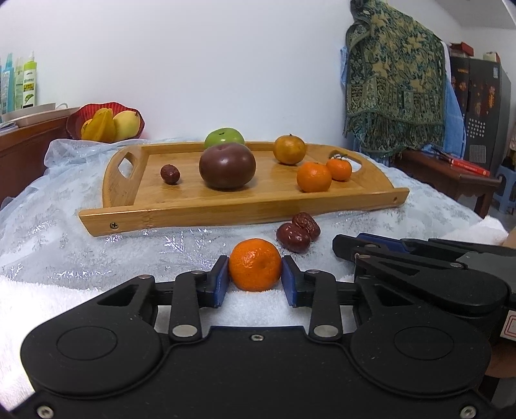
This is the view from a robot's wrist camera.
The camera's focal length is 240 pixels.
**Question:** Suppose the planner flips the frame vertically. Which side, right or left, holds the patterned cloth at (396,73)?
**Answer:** Right.

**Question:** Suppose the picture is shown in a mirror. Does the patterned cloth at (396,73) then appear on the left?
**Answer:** Yes.

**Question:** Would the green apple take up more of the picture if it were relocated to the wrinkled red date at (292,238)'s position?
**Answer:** Yes.

